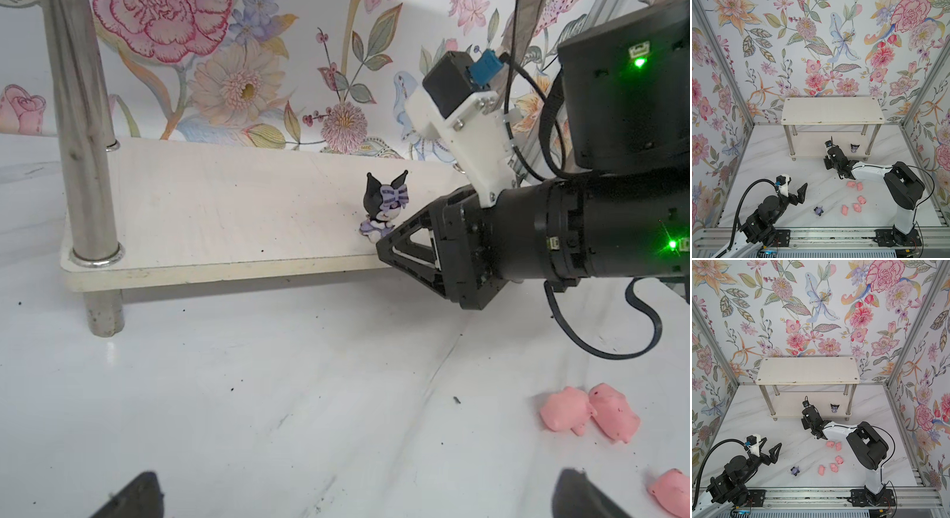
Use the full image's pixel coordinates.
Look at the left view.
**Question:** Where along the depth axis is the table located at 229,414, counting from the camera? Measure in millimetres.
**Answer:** Approximately 278 mm

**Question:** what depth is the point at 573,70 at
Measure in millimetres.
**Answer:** Approximately 189 mm

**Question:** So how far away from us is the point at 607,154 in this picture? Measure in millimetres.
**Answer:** Approximately 194 mm

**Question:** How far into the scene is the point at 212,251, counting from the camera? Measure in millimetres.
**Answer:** Approximately 303 mm

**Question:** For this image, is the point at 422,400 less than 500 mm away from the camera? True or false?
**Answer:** True

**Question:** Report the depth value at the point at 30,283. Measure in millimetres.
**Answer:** Approximately 323 mm

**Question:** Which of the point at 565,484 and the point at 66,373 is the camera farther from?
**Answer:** The point at 66,373

